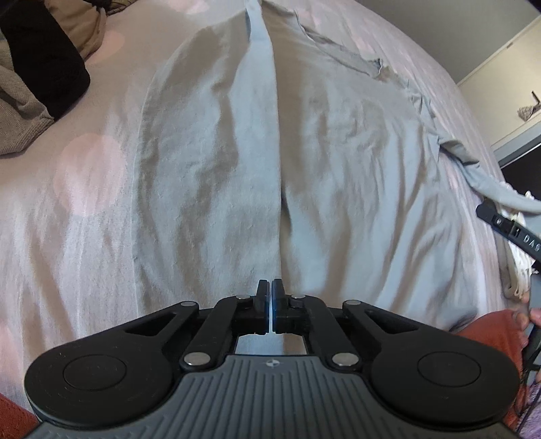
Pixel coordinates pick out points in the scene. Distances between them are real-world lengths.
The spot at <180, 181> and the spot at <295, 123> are fourteen centimetres apart.
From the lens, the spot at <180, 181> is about eighteen centimetres away.
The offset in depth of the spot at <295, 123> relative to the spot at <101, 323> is twelve centimetres.
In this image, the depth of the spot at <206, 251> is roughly eighteen centimetres.
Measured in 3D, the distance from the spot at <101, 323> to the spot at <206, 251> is ten centimetres.
